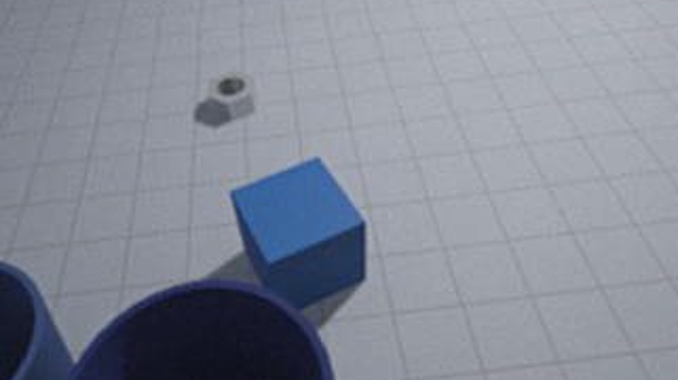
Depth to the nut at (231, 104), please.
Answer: 15.3 in
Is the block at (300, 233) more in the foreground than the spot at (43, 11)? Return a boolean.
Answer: true
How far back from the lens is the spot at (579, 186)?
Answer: 13.8 in
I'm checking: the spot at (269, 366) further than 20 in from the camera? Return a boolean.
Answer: false
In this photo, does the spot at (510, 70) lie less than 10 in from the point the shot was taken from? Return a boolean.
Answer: false
